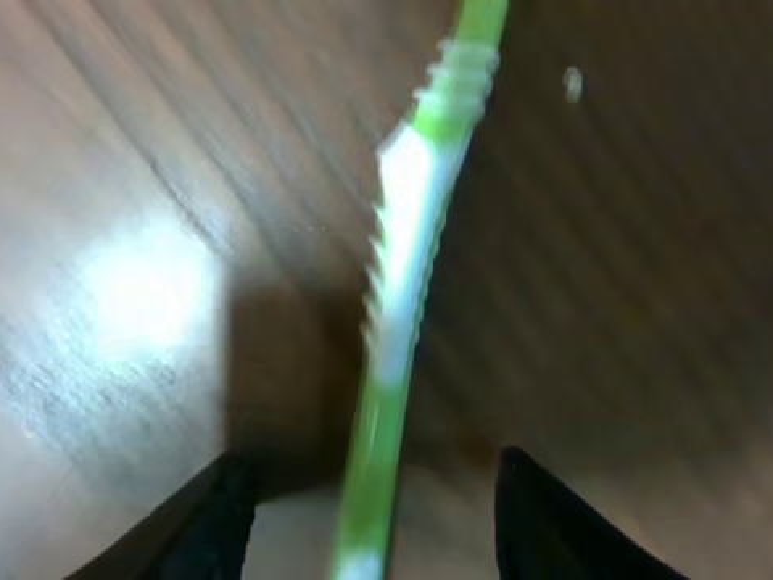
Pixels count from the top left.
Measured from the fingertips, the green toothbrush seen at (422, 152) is 2.3 inches away.
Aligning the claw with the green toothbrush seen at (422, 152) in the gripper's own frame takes 0.4 inches to the right and 2.2 inches up.
